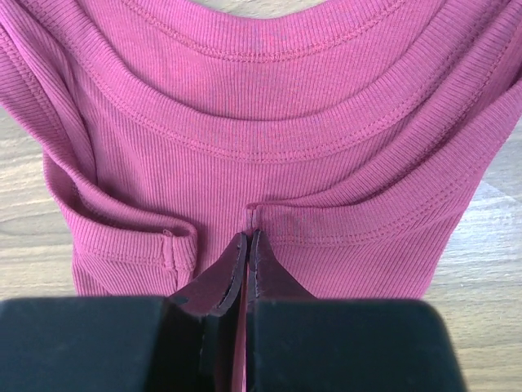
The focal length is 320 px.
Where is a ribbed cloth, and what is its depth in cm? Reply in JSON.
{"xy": [339, 126], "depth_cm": 14.4}
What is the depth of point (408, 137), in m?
0.138
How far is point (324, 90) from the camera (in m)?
0.143
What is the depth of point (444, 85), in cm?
12.9
